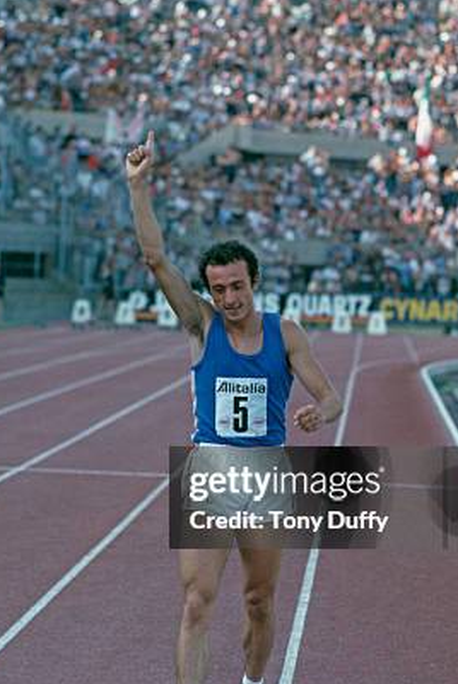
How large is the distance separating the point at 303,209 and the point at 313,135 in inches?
166

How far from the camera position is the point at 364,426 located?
21575 millimetres

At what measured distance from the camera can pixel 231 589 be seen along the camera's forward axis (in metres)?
11.0

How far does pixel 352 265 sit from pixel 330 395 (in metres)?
40.7

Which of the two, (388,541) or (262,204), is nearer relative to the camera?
(388,541)

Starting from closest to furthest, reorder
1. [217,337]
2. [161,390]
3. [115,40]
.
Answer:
1. [217,337]
2. [161,390]
3. [115,40]

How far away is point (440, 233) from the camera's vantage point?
48.8 metres

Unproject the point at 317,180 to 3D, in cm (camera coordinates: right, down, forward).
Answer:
(230, -422, 5025)

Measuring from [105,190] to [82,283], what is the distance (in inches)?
85.7

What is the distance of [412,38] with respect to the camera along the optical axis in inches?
2224

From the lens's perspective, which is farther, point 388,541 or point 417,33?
point 417,33

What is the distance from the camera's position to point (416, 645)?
9483 millimetres

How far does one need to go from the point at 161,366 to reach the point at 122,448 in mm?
12231

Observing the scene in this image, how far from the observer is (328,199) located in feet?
163

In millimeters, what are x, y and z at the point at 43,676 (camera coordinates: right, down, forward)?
(-822, 1481, 8555)

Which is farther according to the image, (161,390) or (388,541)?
(161,390)

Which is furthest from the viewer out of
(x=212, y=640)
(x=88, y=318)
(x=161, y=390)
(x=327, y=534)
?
(x=88, y=318)

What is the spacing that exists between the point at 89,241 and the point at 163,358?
11355mm

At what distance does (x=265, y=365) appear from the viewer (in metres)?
7.05

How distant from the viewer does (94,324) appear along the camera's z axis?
4250cm

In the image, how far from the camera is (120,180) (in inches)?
1775

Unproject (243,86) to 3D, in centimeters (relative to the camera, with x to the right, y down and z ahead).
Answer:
(40, -704, 5293)

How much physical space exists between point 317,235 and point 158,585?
124ft
